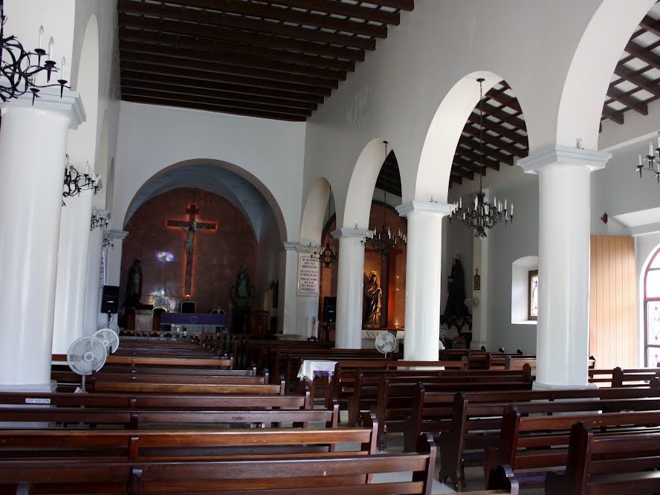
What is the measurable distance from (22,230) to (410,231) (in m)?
5.70

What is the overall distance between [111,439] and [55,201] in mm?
3092

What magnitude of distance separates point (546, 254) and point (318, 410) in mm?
3408

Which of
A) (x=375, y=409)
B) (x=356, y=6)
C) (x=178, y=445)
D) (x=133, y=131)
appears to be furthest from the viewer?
(x=133, y=131)

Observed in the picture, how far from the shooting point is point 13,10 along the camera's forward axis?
208 inches

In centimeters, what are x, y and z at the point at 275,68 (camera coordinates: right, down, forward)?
(-102, -335, 1224)

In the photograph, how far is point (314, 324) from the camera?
1515 cm

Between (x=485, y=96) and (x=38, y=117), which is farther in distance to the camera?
(x=485, y=96)

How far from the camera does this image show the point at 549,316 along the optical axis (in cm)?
617

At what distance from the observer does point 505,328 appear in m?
15.4

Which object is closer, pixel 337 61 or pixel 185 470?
pixel 185 470

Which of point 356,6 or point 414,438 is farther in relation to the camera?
point 356,6

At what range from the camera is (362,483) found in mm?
2742

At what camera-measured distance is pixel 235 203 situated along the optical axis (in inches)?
888

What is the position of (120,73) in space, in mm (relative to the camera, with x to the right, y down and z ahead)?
(-4143, -3451, 12933)

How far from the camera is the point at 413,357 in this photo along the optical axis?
30.5 ft

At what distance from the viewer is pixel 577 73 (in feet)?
20.3

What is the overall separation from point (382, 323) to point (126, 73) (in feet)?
37.6

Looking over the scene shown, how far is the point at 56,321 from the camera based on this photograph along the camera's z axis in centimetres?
848

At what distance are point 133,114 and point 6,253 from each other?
401 inches

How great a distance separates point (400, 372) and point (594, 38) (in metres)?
3.77

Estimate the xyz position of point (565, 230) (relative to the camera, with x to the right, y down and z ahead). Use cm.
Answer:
(224, -17, 622)

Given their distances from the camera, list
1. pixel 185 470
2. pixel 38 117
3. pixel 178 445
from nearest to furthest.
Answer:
pixel 185 470 < pixel 178 445 < pixel 38 117
